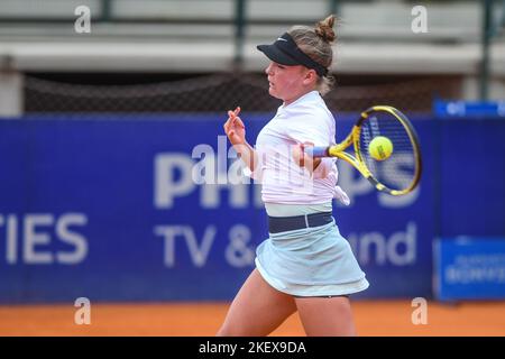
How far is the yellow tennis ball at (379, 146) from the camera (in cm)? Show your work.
Opposite edges: (367, 148), (393, 148)
Real size ≈ 9.2 cm
Size in the image = 393 - 367 = 26 px
Focal length ≈ 1890 px
Distance from the camera = focal length * real size / size in the image = 1890 * 9.2 / 26 = 668.8 cm
